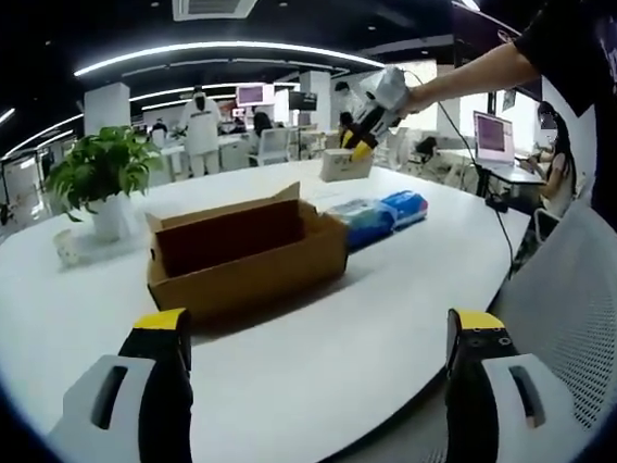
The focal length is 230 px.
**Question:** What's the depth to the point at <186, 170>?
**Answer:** 291.8 centimetres.

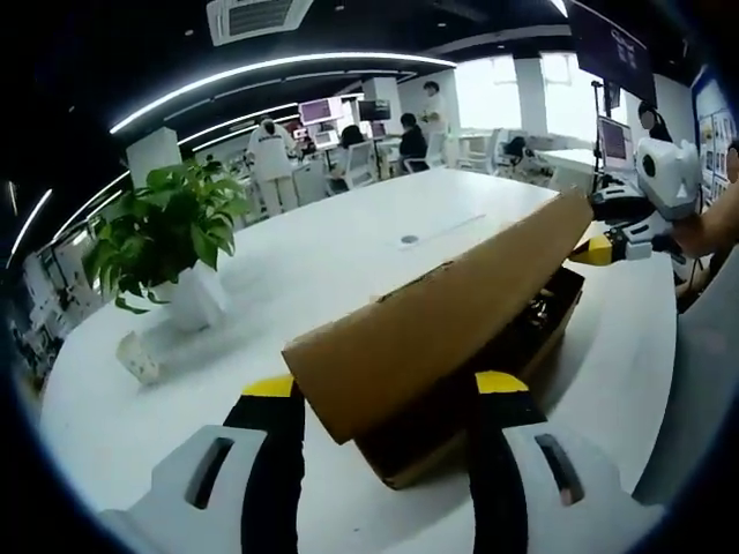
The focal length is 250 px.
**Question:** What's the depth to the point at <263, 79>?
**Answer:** 355.7 centimetres.

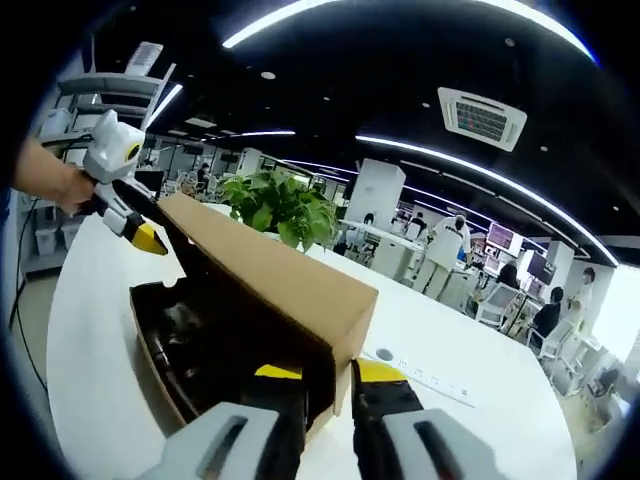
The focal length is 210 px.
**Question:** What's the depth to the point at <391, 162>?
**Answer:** 537.5 centimetres.

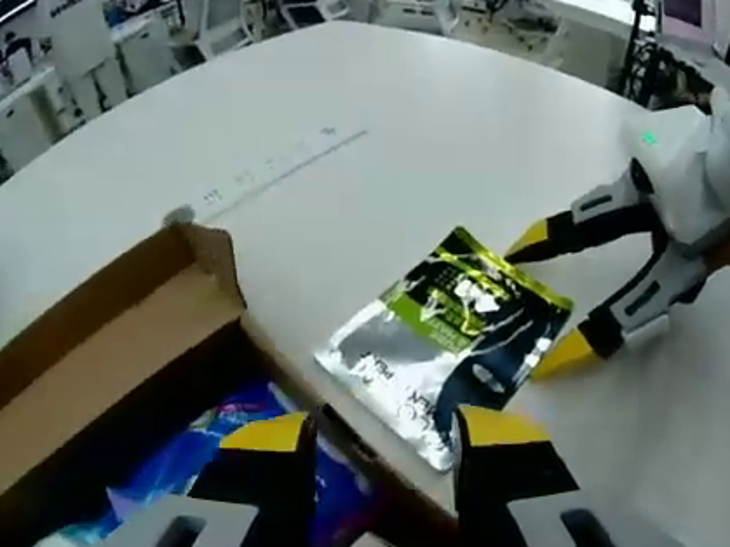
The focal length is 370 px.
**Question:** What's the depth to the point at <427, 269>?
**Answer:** 28.5 centimetres.

